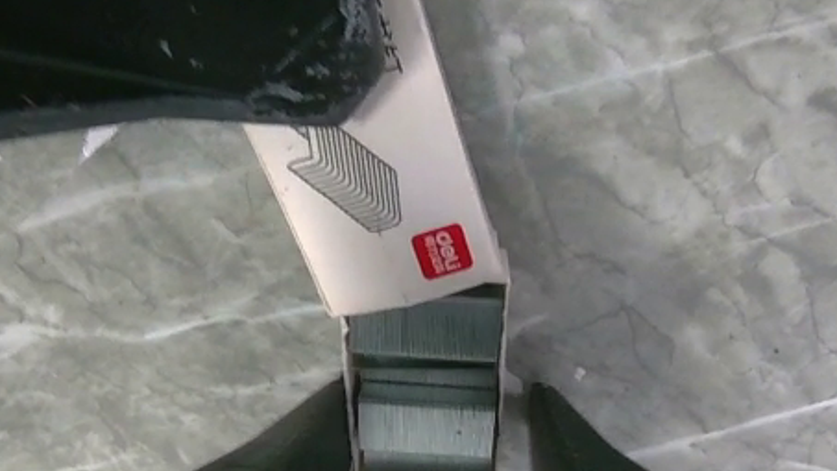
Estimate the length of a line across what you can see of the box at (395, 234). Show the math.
Actual size ≈ 3.0 cm
Opposite edges: (307, 261), (484, 209)
Apparent size = √((484 - 307)² + (261 - 209)²) = 184 px
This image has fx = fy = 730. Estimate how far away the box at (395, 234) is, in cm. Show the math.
Depth = focal length · actual size / apparent size = 730 · 3.0 / 184 = 11.9 cm
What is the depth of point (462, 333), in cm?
12.8
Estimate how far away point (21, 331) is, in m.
0.15
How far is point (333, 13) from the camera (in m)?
0.08
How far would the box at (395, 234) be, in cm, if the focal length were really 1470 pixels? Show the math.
Depth = focal length · actual size / apparent size = 1470 · 3.0 / 184 = 24.0 cm
